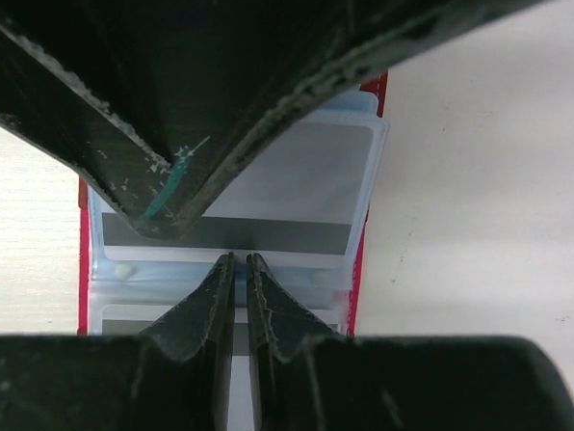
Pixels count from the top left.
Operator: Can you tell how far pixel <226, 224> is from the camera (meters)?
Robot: Roughly 0.142 meters.
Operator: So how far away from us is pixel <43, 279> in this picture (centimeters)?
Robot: Depth: 14.2 centimeters.
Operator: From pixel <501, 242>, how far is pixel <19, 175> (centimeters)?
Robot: Somewhere around 18.4 centimeters.
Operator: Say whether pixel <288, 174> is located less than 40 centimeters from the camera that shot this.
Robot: Yes.
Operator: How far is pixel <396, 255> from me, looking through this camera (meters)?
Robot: About 0.167 meters.
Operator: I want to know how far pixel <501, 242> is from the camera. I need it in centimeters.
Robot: About 17.6 centimeters from the camera.
